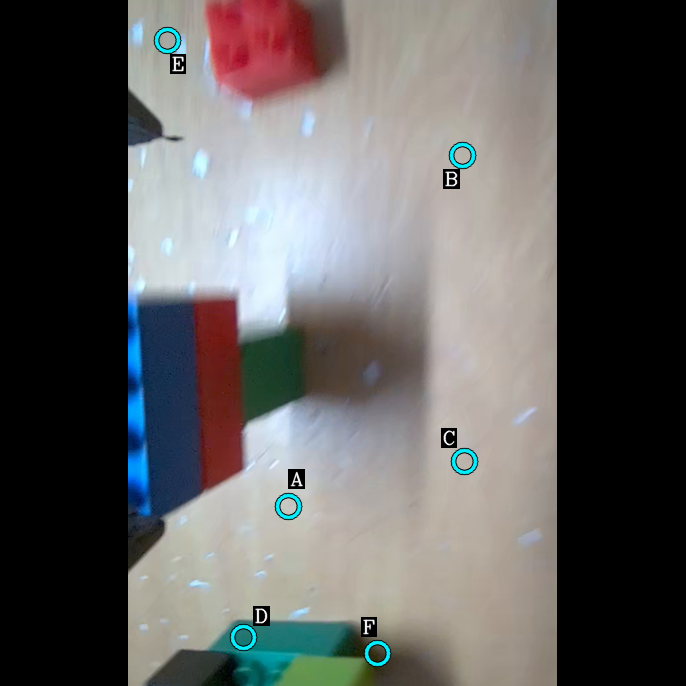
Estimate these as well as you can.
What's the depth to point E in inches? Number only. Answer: 7.7
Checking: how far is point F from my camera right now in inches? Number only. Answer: 7.8
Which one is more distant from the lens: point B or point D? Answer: point D
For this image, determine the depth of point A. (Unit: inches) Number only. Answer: 8.2
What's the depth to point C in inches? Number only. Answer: 6.6
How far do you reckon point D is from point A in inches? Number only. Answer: 2.5
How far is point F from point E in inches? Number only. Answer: 11.2
